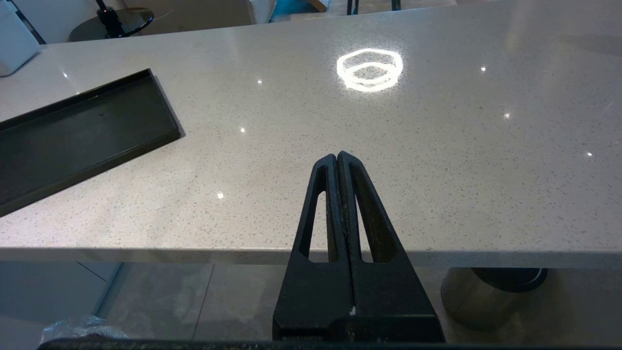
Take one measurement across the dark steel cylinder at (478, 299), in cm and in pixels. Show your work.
Actual size ~ 24.5 cm
Edges: (441, 299), (528, 300)
Size in pixels = sqrt((528 - 441)**2 + (300 - 299)**2) = 87 px
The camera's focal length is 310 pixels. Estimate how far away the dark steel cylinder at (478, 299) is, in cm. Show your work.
Depth = focal length * actual size / size in pixels = 310 * 24.5 / 87 = 87.3 cm
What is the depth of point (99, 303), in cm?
110.4
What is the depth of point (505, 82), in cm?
47.5
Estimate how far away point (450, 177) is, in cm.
37.1
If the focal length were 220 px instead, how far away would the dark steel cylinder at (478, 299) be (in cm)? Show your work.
Depth = focal length * actual size / size in pixels = 220 * 24.5 / 87 = 62.0 cm
